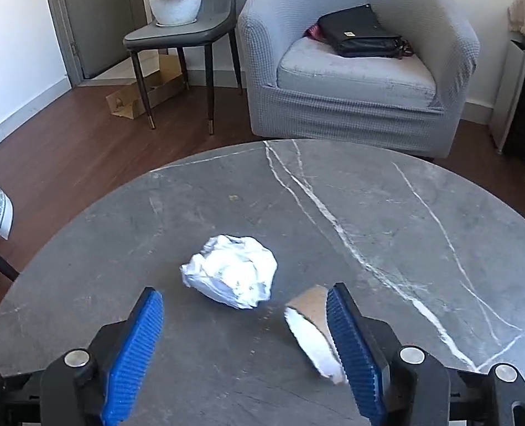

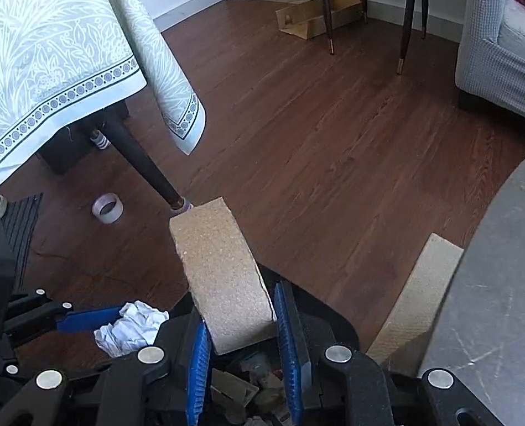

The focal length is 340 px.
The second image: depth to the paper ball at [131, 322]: 22cm
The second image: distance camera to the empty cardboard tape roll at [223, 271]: 10cm
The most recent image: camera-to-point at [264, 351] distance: 60cm
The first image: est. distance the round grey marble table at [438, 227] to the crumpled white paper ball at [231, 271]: 17cm
